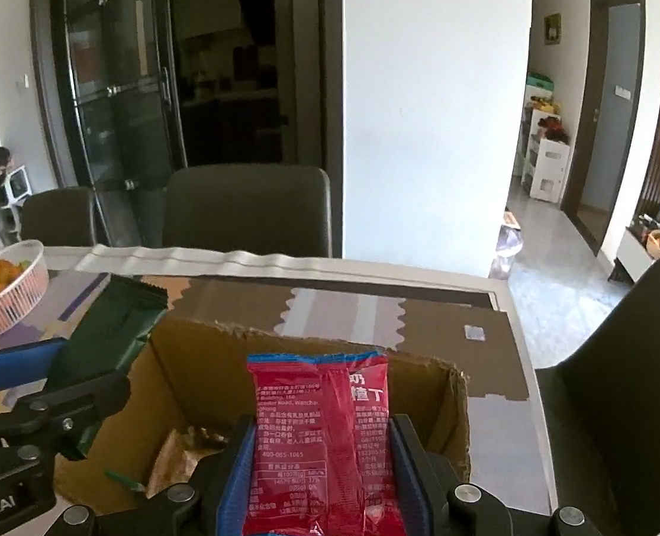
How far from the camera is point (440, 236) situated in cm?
133.0

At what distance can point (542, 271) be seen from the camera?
6.427 feet

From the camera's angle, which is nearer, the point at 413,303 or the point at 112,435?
the point at 112,435

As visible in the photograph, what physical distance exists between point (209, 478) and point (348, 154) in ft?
4.101

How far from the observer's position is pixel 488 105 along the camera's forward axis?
1.039 m

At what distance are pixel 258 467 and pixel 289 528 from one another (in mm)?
20

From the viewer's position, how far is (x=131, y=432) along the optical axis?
22.9cm

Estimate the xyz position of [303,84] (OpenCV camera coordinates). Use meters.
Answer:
(-0.096, -0.722, 1.300)

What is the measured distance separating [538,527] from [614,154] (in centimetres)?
330.0

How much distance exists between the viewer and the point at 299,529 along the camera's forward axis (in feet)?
0.269

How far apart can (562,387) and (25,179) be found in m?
2.543

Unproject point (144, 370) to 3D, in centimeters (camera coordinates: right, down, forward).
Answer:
(-14.5, 7.5, 25.0)

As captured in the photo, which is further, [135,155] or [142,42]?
[135,155]

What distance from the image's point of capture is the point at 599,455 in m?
0.470

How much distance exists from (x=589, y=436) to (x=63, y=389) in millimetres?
768

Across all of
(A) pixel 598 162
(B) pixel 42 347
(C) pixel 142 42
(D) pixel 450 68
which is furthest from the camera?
(A) pixel 598 162

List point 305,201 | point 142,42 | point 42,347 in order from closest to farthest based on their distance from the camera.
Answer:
point 42,347, point 305,201, point 142,42

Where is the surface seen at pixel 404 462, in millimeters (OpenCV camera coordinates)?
(19, 49, 81)

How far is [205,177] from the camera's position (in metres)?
0.716

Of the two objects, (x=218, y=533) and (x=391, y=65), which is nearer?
(x=218, y=533)

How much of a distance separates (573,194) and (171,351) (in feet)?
11.603

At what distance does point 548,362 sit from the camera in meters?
1.341

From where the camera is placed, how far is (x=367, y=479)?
0.089 metres
